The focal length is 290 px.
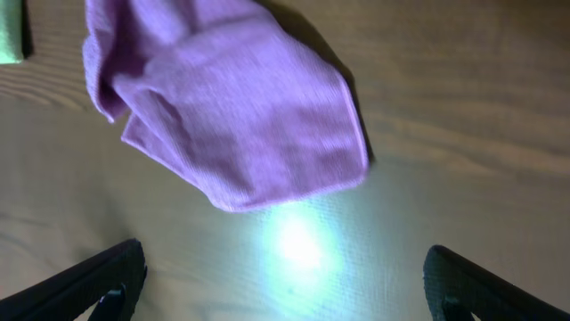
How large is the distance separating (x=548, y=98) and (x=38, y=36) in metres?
0.533

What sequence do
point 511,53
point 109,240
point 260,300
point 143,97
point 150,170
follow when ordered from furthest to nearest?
point 109,240
point 150,170
point 260,300
point 143,97
point 511,53

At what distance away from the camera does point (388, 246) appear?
0.245 metres

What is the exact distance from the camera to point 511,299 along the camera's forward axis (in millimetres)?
61

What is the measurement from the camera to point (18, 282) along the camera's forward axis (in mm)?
506

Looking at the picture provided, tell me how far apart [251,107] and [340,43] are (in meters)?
0.092

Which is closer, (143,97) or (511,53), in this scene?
(511,53)

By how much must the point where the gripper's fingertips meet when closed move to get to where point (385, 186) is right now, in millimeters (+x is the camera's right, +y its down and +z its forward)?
(85, -12, 143)

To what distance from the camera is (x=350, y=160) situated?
23.6 centimetres

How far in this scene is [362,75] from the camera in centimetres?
22.8

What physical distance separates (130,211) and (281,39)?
28.6 cm

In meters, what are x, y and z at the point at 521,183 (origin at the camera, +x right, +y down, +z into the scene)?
(0.168, 0.017, 0.201)

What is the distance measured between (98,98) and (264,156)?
155 millimetres

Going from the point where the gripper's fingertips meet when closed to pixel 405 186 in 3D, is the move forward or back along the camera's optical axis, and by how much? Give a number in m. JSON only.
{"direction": "forward", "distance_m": 0.137}

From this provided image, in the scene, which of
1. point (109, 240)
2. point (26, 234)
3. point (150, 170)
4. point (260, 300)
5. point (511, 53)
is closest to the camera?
point (511, 53)

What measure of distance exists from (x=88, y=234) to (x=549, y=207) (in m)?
0.508

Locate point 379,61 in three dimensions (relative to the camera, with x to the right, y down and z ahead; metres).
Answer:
(0.075, -0.075, 0.222)

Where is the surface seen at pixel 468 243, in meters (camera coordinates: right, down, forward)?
(0.144, 0.065, 0.221)

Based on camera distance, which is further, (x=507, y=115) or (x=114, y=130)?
(x=114, y=130)

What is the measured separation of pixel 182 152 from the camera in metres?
0.256

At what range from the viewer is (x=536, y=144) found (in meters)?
0.194

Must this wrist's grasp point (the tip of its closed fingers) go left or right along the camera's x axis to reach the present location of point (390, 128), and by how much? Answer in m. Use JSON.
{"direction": "right", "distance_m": 0.086}

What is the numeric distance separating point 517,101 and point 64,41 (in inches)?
18.43

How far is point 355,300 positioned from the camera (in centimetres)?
26.6

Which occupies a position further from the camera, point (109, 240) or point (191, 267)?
point (109, 240)

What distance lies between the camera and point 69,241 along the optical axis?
426 mm

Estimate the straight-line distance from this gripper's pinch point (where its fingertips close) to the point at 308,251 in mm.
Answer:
190
